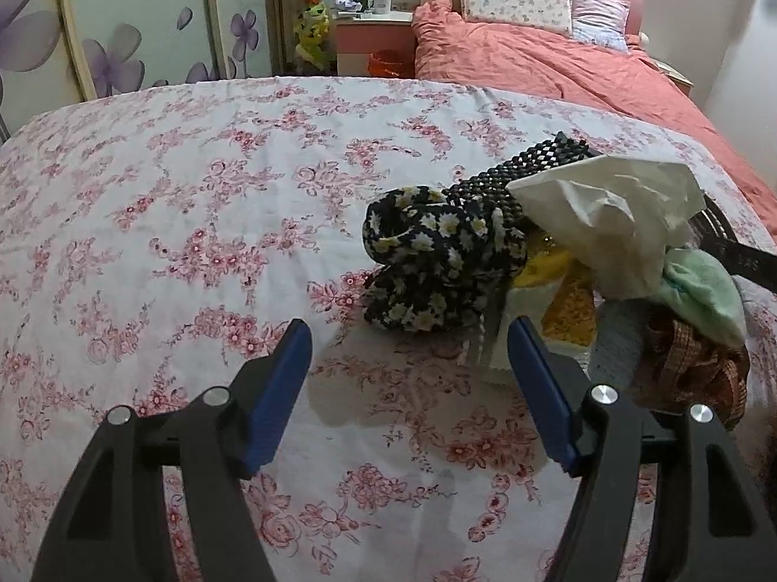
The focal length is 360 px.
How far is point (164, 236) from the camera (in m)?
0.20
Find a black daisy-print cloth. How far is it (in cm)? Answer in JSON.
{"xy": [444, 255], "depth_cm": 13.8}
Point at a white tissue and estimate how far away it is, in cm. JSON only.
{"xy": [616, 213], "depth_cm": 12.8}
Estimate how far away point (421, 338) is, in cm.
17.2
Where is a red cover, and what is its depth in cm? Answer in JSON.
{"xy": [508, 58], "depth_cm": 127.1}
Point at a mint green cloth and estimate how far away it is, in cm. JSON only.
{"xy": [697, 287], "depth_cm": 12.7}
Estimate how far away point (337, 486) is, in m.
0.12
